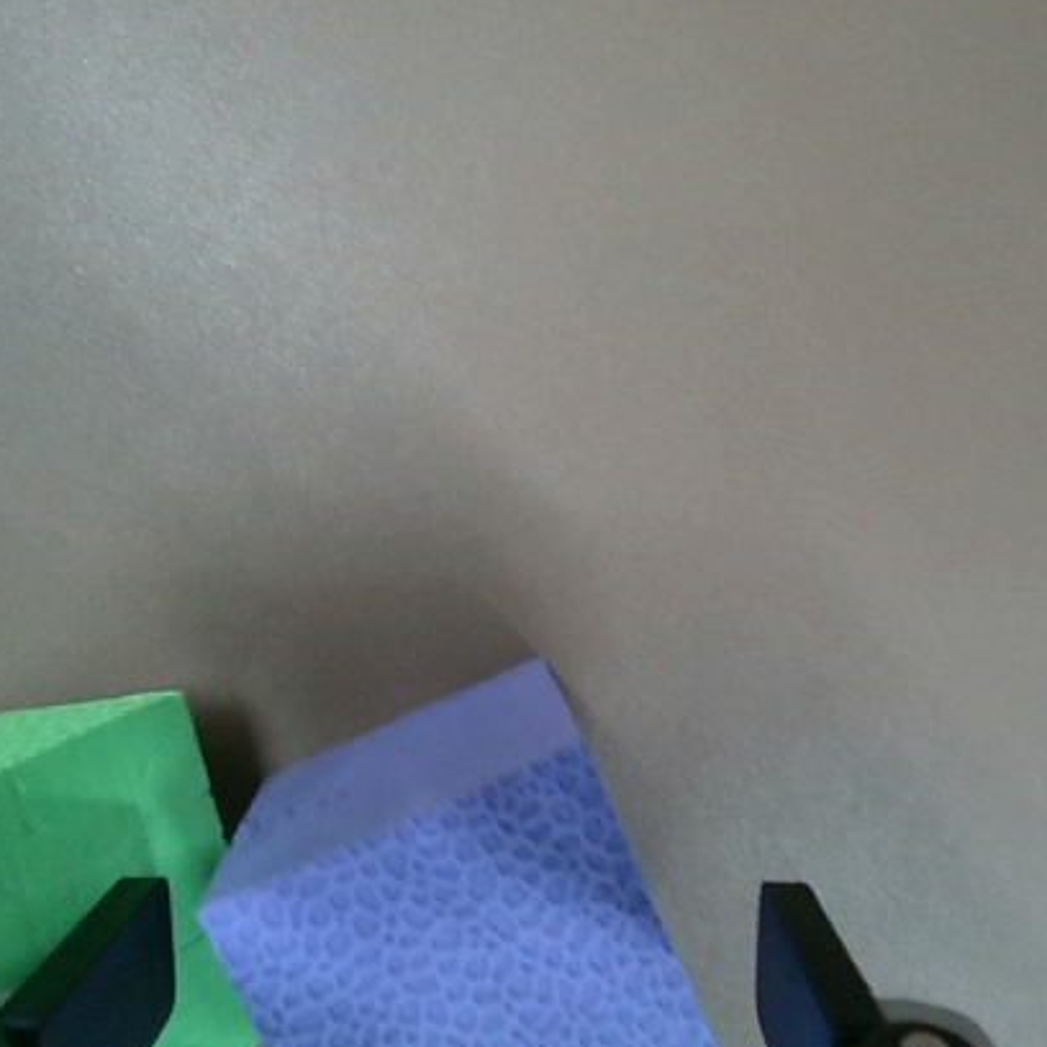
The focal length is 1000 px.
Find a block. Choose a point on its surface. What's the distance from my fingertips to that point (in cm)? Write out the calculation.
Where the fingertips would meet: pixel (464, 938), depth ~ 16.4 cm
Block: pixel (429, 922), depth ~ 14.1 cm
Ahead = object depth - fingertip depth = 14.1 - 16.4 = -2.3 cm
Right of the fingertips ~ -0.3 cm
Down from the fingertips ~ -1.1 cm
Distance = sqrt(ahead**2 + right**2 + down**2) = sqrt((-2.3)**2 + (-0.3)**2 + (-1.1)**2) = 2.6 cm
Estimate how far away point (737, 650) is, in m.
0.20
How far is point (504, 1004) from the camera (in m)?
0.14
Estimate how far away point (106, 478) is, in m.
0.19
